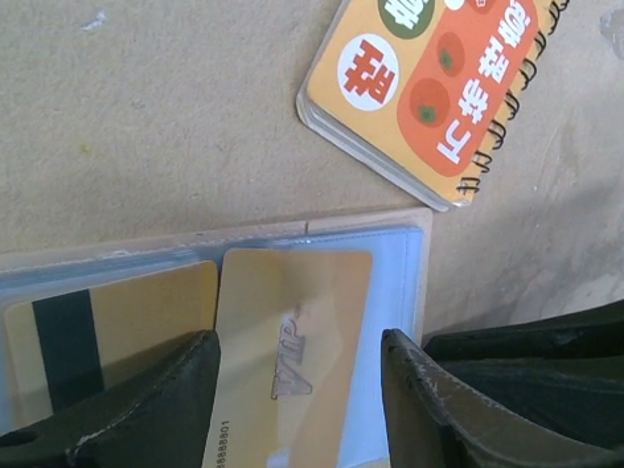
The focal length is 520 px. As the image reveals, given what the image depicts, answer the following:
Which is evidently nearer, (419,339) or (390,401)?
(390,401)

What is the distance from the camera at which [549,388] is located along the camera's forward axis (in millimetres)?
165

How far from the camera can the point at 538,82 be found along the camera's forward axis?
8.57 inches

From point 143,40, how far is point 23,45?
1.06 inches

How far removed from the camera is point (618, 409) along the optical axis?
0.513 feet

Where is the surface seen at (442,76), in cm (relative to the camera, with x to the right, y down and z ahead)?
(4.3, -5.2, 17.1)

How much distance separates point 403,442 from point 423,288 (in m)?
0.105

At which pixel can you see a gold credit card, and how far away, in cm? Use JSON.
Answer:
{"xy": [295, 316], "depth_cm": 17.0}

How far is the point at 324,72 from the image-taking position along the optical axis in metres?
0.151

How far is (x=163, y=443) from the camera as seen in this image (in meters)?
0.093

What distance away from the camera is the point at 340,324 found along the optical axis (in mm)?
182

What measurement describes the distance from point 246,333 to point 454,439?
97 mm

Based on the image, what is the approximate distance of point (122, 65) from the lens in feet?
0.422

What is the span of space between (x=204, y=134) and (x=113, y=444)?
0.303 ft

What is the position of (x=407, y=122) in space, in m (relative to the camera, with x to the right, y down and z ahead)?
(0.031, -0.036, 0.168)

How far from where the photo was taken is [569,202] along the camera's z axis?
25.3 centimetres

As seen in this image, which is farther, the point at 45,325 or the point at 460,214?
the point at 460,214

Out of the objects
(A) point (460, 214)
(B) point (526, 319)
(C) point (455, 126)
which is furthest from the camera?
(B) point (526, 319)
